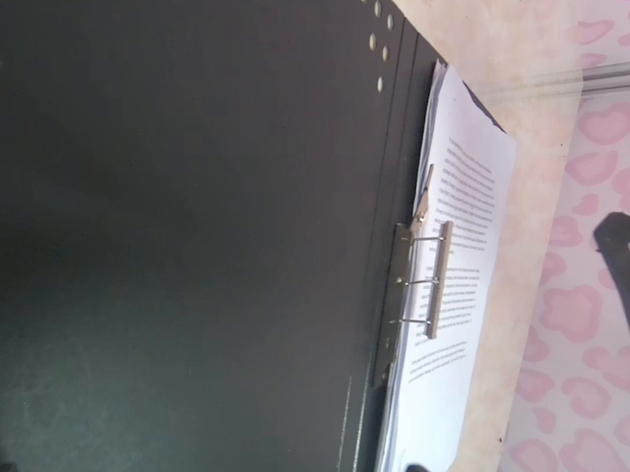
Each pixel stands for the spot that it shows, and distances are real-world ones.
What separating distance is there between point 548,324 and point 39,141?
861mm

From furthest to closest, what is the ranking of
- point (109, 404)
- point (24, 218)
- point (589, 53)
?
point (589, 53) → point (109, 404) → point (24, 218)

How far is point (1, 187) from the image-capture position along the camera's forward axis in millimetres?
74

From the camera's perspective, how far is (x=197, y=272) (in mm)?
125

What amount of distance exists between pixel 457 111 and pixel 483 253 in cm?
15.4

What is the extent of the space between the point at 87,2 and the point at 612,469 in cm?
87.8

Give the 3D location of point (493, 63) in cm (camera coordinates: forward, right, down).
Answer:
(38.5, 13.8, -13.1)

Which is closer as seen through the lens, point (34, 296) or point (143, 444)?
point (34, 296)

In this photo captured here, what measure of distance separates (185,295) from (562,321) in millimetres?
809

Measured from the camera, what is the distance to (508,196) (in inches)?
19.55

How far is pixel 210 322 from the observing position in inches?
5.21

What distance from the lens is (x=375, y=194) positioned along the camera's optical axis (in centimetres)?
22.9

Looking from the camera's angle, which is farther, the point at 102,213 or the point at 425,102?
the point at 425,102

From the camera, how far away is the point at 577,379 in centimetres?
76.1

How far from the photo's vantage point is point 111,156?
0.316 ft

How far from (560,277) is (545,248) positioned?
0.08m

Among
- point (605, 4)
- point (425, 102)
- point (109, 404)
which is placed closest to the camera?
point (109, 404)

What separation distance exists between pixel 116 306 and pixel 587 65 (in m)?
0.93

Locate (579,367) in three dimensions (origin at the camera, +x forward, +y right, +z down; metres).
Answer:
(0.765, 0.407, 0.203)

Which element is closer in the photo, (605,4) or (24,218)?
(24,218)

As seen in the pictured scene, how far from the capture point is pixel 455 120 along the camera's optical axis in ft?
1.01

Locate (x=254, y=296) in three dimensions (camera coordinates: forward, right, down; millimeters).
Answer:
(151, -24, 22)

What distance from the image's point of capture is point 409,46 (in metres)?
0.24
